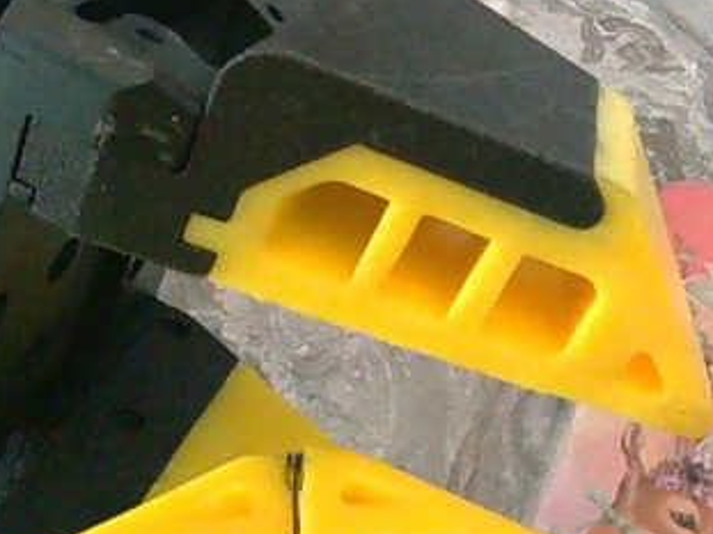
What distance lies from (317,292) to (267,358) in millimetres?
242

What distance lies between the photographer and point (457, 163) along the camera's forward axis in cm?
8.2

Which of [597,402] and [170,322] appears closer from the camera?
[597,402]

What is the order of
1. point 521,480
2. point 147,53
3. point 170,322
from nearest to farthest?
point 147,53 → point 170,322 → point 521,480

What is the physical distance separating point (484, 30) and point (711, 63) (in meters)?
0.390

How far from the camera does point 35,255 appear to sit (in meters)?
0.102

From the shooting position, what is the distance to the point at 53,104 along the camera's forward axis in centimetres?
7.8

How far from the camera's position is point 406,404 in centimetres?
32.2

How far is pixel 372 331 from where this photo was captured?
0.302 ft

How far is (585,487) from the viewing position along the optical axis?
214 mm

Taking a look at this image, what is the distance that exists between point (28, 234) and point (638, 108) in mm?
379

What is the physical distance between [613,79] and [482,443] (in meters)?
0.214

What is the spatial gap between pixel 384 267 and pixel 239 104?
2.2cm

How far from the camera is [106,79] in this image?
0.248 ft

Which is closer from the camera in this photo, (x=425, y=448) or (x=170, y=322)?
(x=170, y=322)

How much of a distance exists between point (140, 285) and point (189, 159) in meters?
0.076

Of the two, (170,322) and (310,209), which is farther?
(170,322)

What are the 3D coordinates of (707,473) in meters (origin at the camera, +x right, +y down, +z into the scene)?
(0.080, 0.047, 0.220)

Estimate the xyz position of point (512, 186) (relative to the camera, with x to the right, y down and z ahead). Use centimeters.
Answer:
(1.4, -0.8, 8.4)

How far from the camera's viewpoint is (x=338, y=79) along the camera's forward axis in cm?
7.7

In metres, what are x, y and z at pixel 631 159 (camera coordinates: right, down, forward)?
(0.028, -0.011, 0.093)

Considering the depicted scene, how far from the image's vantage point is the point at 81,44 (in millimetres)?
76

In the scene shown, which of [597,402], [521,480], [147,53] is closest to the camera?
[147,53]
